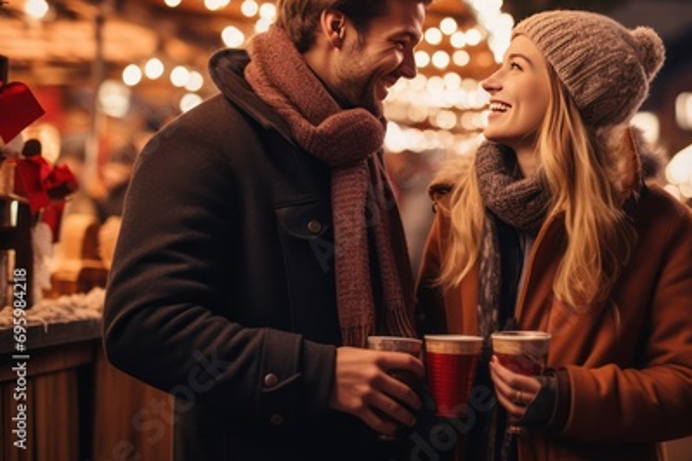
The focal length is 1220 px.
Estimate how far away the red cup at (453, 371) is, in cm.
329.9
